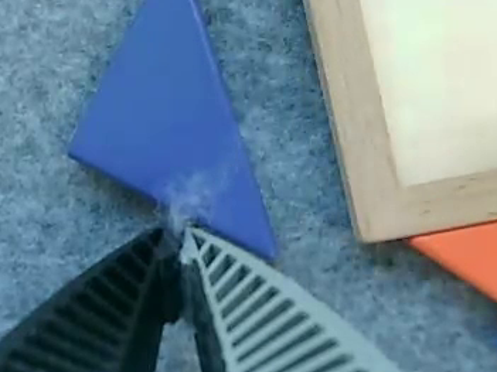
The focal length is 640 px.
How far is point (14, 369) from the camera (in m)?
0.085
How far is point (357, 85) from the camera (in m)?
0.122
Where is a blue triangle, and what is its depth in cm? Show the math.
Pixel: (156, 129)
Edge pixels: (70, 152), (229, 101)
Size in pixels = √((229 − 70)² + (152 − 101)²) = 167 px
Physical size ≈ 3.2 cm
Distance = focal length × physical size / size in pixels = 640 × 3.2 / 167 = 12.3 cm
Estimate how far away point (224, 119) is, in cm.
12.1
